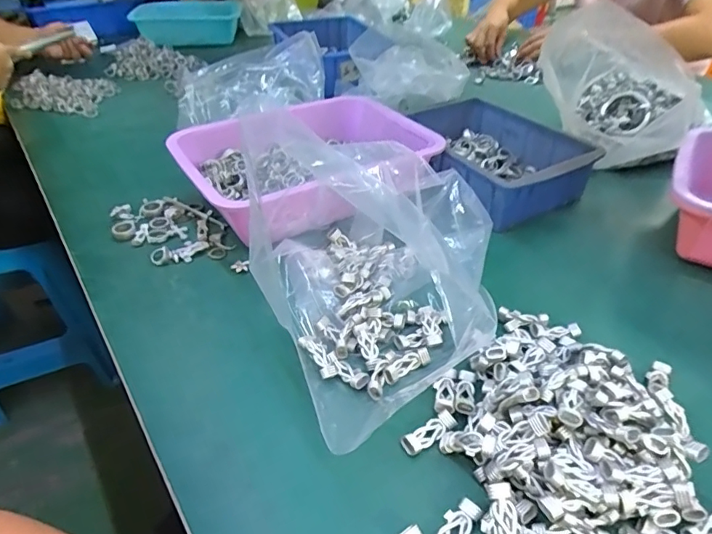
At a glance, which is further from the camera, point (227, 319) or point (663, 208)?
point (663, 208)

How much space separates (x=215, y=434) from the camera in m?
0.365

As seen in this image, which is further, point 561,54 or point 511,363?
point 561,54

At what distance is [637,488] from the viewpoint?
1.011 feet

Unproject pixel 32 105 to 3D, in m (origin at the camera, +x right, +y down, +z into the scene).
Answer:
(-0.568, -0.284, 0.844)

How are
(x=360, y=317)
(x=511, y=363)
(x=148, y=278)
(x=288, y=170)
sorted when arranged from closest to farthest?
(x=511, y=363)
(x=360, y=317)
(x=148, y=278)
(x=288, y=170)

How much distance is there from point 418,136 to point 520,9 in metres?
0.896

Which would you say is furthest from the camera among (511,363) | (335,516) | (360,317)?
(360,317)

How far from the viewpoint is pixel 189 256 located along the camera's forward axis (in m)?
0.536

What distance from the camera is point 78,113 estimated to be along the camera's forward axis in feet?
2.752

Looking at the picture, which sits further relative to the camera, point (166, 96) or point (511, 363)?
point (166, 96)

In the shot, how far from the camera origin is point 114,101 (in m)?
0.897

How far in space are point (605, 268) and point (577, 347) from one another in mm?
166

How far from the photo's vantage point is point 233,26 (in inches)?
49.20

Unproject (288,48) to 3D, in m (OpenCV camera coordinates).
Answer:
(-0.123, -0.401, 0.880)

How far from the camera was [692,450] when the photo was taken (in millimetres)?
318

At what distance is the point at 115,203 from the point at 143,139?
0.216 m

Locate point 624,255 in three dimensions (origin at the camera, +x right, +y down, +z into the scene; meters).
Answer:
(0.306, -0.014, 0.549)

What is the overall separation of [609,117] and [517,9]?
715mm

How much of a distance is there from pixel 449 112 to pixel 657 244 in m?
0.354

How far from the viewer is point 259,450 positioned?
35.8cm

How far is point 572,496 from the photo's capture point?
30.0 centimetres

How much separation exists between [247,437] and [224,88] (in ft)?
2.134
